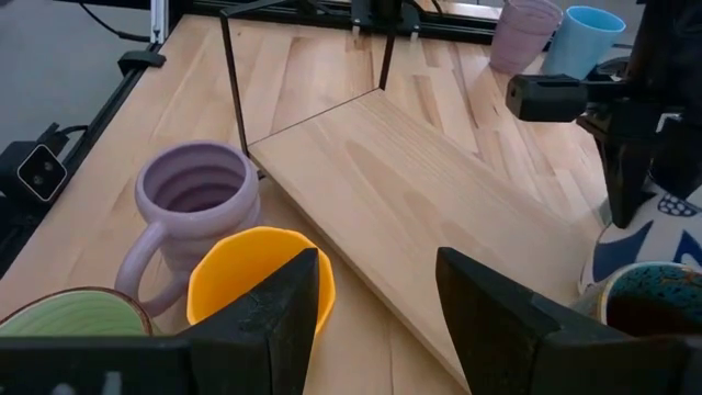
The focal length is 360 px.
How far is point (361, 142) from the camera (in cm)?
39.5
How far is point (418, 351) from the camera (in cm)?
29.5
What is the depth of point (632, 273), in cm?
18.6
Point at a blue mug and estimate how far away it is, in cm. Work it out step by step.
Location: (588, 32)
Endpoints: (556, 34), (602, 55)
Span in the image = √((602 - 556)² + (55 - 34)²) = 51 px
True span ≈ 8.2 cm
Distance = focal length · true span / span in the image = 360 · 8.2 / 51 = 57.9 cm
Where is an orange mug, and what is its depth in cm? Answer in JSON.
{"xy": [245, 258], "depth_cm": 25.4}
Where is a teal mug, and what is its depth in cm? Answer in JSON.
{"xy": [644, 301], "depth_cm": 19.9}
